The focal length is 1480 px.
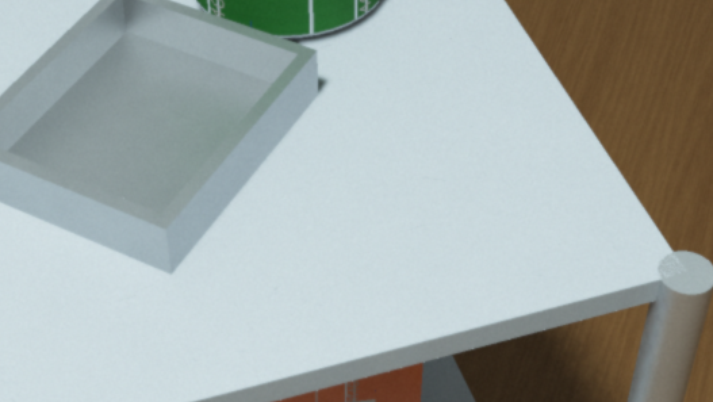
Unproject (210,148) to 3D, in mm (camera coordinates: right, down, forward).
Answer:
(-48, -17, 482)

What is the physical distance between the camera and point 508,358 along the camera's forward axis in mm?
1017

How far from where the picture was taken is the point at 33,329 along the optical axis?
43.2 cm

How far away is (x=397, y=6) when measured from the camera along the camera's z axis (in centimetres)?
53.9

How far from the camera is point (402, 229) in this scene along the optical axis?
461 millimetres

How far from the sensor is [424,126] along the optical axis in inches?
19.44

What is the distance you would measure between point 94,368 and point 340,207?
9.5 cm

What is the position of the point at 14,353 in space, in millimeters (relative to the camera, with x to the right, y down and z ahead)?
(-99, 44, 425)

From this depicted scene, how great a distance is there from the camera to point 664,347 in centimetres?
46.3

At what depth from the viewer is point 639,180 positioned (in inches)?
44.79

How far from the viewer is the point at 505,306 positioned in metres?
0.440

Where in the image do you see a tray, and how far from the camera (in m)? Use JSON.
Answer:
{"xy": [140, 125], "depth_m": 0.489}
